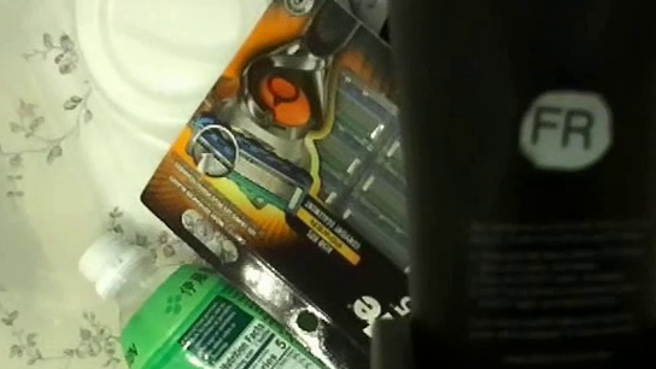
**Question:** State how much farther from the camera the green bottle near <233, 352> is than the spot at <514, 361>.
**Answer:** 26.8 centimeters

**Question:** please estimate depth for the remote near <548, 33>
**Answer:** 12.7 centimeters

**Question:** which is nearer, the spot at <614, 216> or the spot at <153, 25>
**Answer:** the spot at <614, 216>

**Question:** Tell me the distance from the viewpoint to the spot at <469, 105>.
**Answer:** 13.3 centimeters

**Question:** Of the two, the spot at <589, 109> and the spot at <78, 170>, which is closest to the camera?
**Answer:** the spot at <589, 109>

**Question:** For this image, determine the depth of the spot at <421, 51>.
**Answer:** 13.7 centimeters

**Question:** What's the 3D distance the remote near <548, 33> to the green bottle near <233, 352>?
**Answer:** 30.7 centimeters

